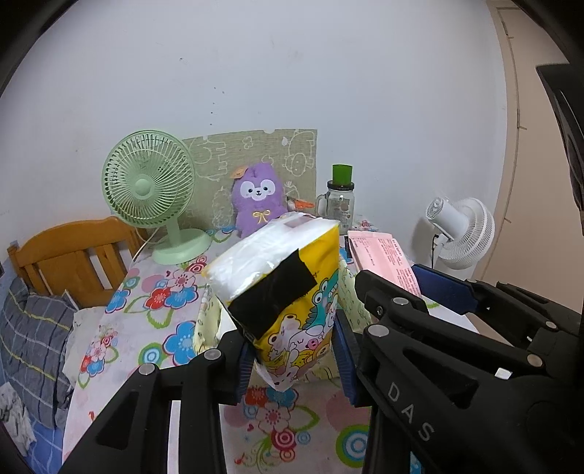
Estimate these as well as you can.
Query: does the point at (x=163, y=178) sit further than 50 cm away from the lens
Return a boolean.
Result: False
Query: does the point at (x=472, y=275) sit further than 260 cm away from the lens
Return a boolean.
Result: False
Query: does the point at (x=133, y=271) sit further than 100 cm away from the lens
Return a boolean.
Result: False
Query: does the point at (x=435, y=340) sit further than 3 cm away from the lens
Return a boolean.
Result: True
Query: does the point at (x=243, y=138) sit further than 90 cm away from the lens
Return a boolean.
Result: False
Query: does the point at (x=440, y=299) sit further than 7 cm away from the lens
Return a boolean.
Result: True
